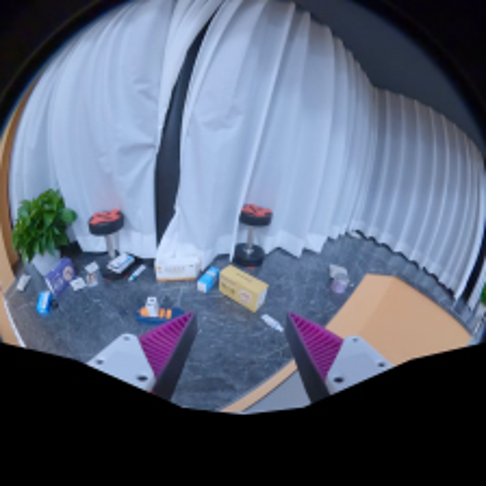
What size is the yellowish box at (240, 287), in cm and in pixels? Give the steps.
Actual span ≈ 17.6 cm
Edge pixels: (220, 278), (263, 299)
Span in the image = √((263 − 220)² + (299 − 278)²) = 48 px
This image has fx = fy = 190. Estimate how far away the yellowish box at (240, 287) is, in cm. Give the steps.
Depth = focal length × actual span ÷ span in the image = 190 × 17.6 ÷ 48 = 69.7 cm
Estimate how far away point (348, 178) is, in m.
1.081
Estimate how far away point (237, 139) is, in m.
0.583
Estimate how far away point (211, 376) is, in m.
0.414
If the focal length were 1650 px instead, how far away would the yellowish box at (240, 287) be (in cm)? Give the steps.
Depth = focal length × actual span ÷ span in the image = 1650 × 17.6 ÷ 48 = 605.0 cm
